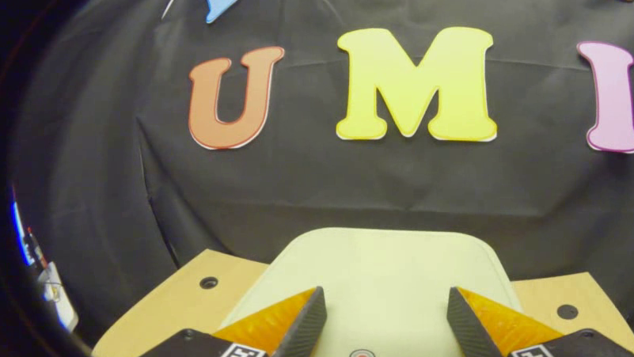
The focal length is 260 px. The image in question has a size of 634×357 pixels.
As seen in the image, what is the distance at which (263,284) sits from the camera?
0.648ft

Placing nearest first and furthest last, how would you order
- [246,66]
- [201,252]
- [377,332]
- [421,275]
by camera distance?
1. [377,332]
2. [421,275]
3. [246,66]
4. [201,252]

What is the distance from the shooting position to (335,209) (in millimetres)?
590

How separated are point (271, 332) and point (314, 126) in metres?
0.52

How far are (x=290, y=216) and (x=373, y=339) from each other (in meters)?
0.51

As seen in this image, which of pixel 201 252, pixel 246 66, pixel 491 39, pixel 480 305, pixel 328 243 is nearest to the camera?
pixel 480 305

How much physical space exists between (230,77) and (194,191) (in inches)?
14.93

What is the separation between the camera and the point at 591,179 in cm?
28.7

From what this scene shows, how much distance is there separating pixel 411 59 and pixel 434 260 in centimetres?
45.6

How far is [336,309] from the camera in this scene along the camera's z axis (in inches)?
6.42

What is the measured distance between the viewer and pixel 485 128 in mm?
411

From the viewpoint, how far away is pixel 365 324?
144 mm

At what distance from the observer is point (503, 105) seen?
1.247 feet

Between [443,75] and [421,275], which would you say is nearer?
[421,275]

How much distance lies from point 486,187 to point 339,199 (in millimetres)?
328

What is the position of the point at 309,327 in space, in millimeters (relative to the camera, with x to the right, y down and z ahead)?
(-10, 91, 117)

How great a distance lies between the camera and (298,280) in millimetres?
202

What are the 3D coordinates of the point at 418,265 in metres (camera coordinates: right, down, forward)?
(0.087, 0.090, 0.201)

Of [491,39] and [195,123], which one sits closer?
[491,39]

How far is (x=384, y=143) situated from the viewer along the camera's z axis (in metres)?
0.52

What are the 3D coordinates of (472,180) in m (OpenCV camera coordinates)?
(0.313, 0.001, 0.445)

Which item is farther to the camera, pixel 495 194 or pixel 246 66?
pixel 246 66

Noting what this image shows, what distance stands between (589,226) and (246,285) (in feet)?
2.86
